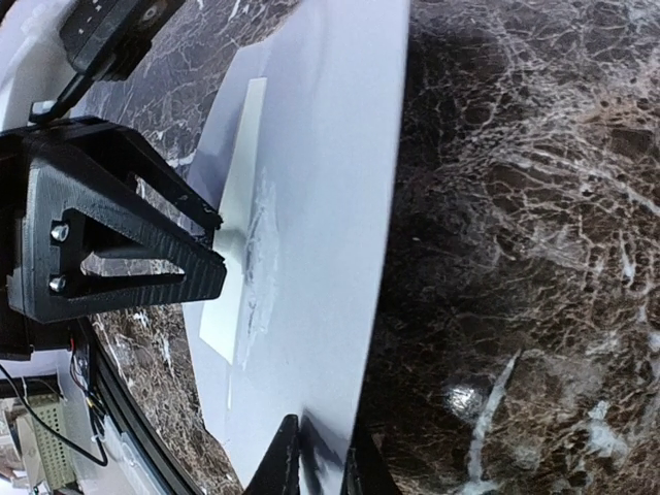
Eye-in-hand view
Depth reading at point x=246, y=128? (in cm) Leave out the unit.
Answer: 15.9
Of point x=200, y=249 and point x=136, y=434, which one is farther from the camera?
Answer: point x=136, y=434
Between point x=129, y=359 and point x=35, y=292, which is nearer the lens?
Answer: point x=35, y=292
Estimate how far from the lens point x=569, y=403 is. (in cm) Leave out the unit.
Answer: 7.4
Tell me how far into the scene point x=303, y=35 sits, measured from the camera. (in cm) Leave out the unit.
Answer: 12.8
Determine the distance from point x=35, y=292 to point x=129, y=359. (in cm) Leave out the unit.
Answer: 18.6
